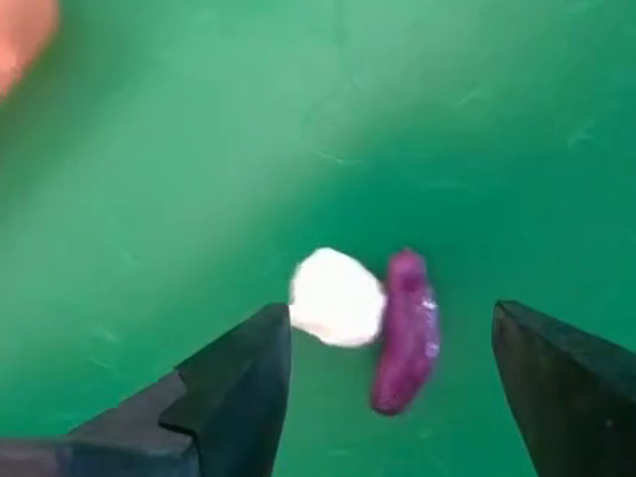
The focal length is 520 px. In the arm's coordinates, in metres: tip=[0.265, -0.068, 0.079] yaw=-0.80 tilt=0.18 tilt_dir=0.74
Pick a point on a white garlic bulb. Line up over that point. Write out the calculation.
White garlic bulb: pixel (338, 297)
Going straight down, the gripper lands at: (368, 252)
Gap right in the image ≈ -0.010 m
Gap up in the image ≈ -0.009 m
Image right, in the arm's axes = (cos(yaw), sin(yaw)) = (cos(-0.80), sin(-0.80)) = (0.697, -0.717)
Image up, in the arm's axes = (-sin(yaw), cos(yaw)) = (0.717, 0.697)
Move = gap right · image right + gap up · image up = -0.010 · (0.697, -0.717) + (-0.009) · (0.717, 0.697) = (-0.013, 0.001) m
Target = tip + move = (0.265, -0.068) + (-0.013, 0.001) = (0.252, -0.067) m
Distance to move = √((-0.013)² + 0.001²) = 0.013 m
Already lined up (within 0.02 m)? 0.013 < 0.02, so yes
